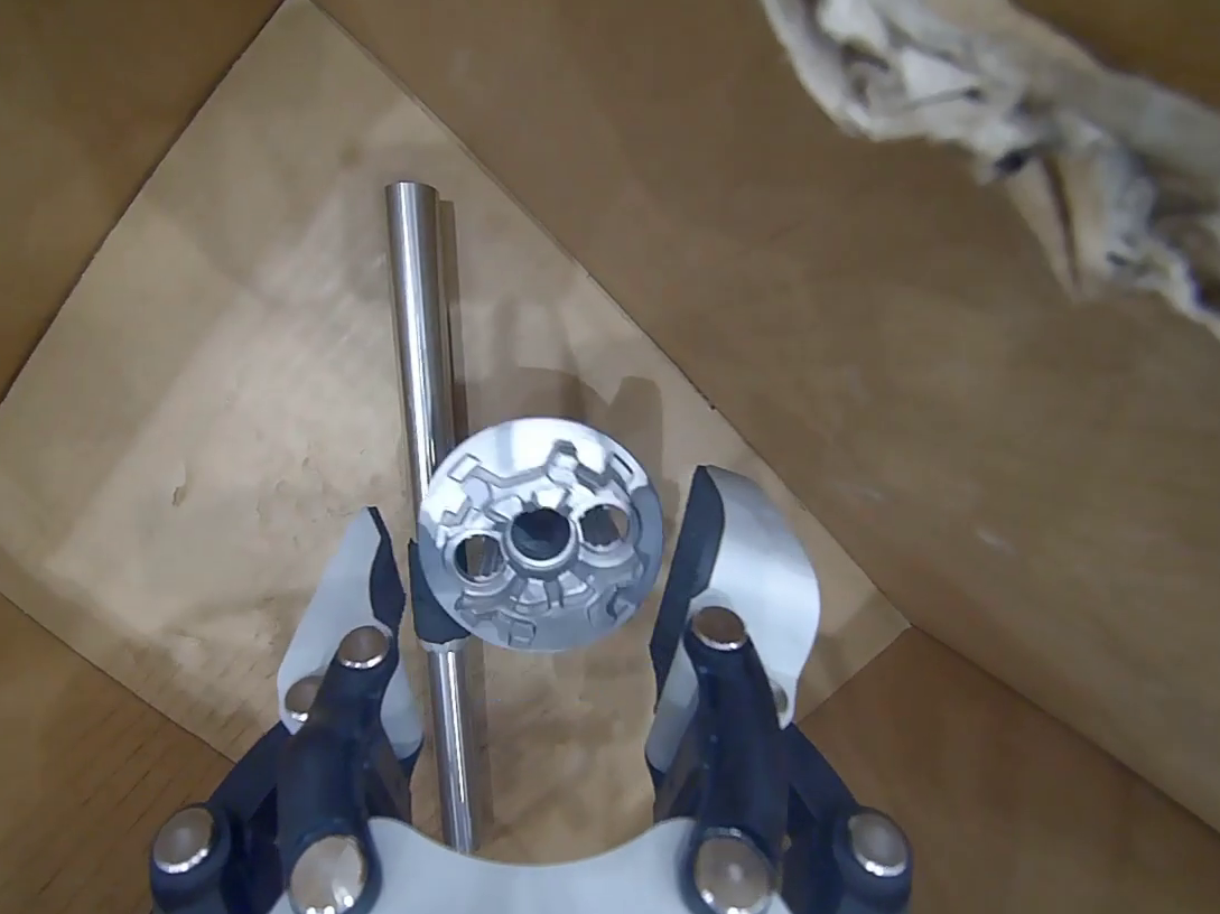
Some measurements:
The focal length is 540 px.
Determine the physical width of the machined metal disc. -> 5.6 centimetres
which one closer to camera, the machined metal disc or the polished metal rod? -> the machined metal disc
